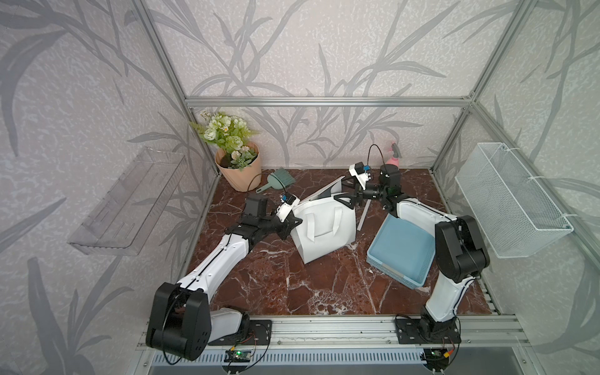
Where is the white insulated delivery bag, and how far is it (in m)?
(327, 225), 0.847 m
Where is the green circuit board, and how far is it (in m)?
(231, 356), 0.714 m
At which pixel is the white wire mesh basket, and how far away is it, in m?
(510, 206), 0.648 m
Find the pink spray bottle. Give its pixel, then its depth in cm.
(394, 161), 108.8 cm
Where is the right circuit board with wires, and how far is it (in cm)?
(439, 357), 72.6 cm
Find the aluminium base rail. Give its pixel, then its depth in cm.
(385, 342), 74.6 cm
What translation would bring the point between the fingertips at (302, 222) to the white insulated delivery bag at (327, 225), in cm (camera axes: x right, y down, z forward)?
9.2, 1.5, 2.5
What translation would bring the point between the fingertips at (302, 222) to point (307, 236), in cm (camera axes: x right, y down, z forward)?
1.9, 4.6, -1.9
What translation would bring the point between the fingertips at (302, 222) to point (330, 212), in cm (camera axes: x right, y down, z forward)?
10.1, -3.2, 0.8
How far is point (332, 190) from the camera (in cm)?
83.4
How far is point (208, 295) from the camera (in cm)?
44.7
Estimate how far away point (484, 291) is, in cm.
85.8
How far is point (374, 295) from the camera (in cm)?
83.2
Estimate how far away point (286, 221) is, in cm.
73.7
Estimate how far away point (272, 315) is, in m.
0.790
